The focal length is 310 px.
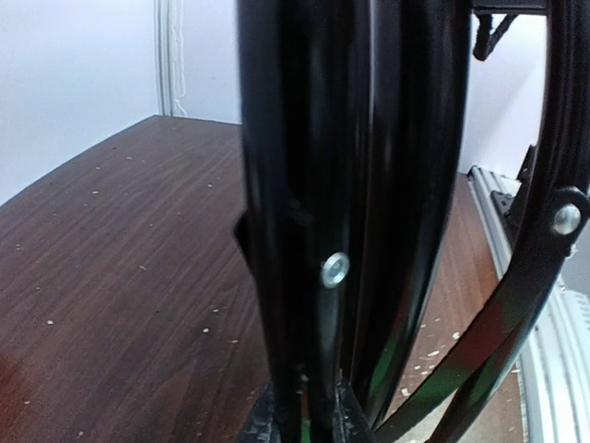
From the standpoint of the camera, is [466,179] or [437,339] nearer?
[437,339]

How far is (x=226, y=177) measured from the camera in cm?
42.7

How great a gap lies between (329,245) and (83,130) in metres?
0.627

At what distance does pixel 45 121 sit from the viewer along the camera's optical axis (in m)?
0.379

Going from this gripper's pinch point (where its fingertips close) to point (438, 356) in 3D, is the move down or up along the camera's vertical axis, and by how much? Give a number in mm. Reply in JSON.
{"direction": "down", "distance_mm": 52}

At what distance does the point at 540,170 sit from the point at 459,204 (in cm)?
42.1

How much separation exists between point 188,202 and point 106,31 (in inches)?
16.89

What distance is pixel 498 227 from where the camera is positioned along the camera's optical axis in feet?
1.275

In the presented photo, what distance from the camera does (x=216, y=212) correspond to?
1.178 ft

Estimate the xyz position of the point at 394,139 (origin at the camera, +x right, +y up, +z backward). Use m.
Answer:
(0.019, 0.019, -0.061)

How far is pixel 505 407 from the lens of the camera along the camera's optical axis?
0.185m

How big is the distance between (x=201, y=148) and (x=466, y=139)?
0.513 metres

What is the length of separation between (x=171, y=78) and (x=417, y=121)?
2.495ft

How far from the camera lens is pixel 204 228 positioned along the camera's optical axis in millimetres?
332

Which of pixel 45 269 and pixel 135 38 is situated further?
pixel 135 38

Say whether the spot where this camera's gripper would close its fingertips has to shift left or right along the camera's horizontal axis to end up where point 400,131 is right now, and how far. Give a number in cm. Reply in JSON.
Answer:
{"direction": "right", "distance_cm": 1.9}

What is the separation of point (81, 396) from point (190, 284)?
13.9cm

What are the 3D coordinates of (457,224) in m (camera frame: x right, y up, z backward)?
(0.209, 0.008, -0.385)

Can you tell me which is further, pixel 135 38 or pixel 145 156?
pixel 135 38

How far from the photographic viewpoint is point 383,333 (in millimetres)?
84

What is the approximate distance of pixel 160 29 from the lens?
55.9cm

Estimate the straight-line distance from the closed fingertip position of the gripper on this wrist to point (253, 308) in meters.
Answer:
0.168

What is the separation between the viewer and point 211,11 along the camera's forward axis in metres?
0.538

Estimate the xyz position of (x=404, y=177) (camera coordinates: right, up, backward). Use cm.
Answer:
(2.2, 1.1, -6.4)

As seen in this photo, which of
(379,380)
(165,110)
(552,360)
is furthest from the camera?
(165,110)

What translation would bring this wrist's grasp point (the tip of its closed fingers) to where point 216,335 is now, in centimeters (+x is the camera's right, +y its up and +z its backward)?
(-7.0, -3.0, -13.6)

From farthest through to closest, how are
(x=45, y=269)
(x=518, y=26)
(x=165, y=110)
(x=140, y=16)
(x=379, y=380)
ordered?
(x=165, y=110)
(x=140, y=16)
(x=518, y=26)
(x=45, y=269)
(x=379, y=380)
